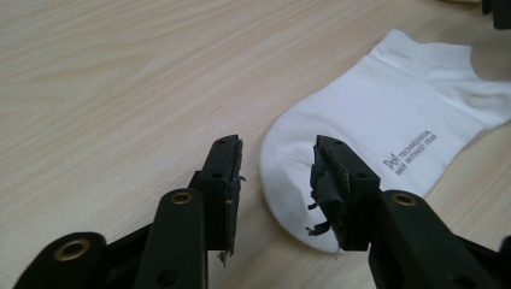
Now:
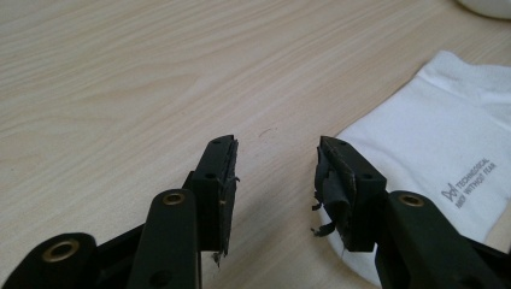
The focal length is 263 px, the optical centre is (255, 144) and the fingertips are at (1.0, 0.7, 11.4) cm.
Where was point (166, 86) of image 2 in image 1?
[119, 65]
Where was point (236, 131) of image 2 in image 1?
[187, 108]
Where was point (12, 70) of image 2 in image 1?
out of view
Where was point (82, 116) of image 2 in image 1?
[29, 95]
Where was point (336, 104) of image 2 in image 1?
[289, 81]
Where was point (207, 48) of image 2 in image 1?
[163, 29]
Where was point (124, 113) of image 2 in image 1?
[74, 93]
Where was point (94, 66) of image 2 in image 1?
[43, 47]
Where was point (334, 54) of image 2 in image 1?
[290, 34]
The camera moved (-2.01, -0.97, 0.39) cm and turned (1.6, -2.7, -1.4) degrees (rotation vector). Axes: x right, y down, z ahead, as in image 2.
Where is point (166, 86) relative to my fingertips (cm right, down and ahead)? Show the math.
Same point in image 1: (119, 65)
Lens distortion: small
Without the rotation = (119, 65) rotated by (-1.6, 2.7, 1.4) degrees = (137, 72)
Shift in x = 137 - 166 = -29 px
Pixels from centre = 137 - 255 = -118 px
Depth = (focal length * move right - pixels from centre * move ahead) / shift = (263 * (-2.01) - (-118) * 0.39) / (-29) = (-528.63 - (-46.02)) / (-29) = -482.61 / (-29) = 16.6 cm
Right of the camera = (x - centre x) * depth / focal length = (166 - 255) * 16.6 / 263 = -5.6 cm
Down from the camera = (y - centre y) * depth / focal length = (86 - 144) * 16.6 / 263 = -3.7 cm
From the fingertips = (right, down, depth) - fingertips = (-5.6, -3.7, 16.6) - (1.0, 0.7, 11.4) = (-6.6, -4.4, 5.2) cm
Would closing now pinch that exact spot? no
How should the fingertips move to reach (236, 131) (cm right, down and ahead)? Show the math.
Same point in image 1: (187, 108)
Lens distortion: small
Without the rotation = (187, 108) rotated by (-1.6, 2.7, 1.4) degrees = (201, 114)
Shift in x = 201 - 236 = -35 px
Pixels from centre = 201 - 255 = -54 px
Depth = (focal length * move right - pixels from centre * move ahead) / shift = (263 * (-2.01) - (-54) * 0.39) / (-35) = (-528.63 - (-21.06)) / (-35) = -507.57 / (-35) = 14.5 cm
Right of the camera = (x - centre x) * depth / focal length = (236 - 255) * 14.5 / 263 = -1.0 cm
Down from the camera = (y - centre y) * depth / focal length = (131 - 144) * 14.5 / 263 = -0.7 cm
From the fingertips = (right, down, depth) - fingertips = (-1.0, -0.7, 14.5) - (1.0, 0.7, 11.4) = (-2.0, -1.4, 3.1) cm
Would closing now pinch that exact spot? no
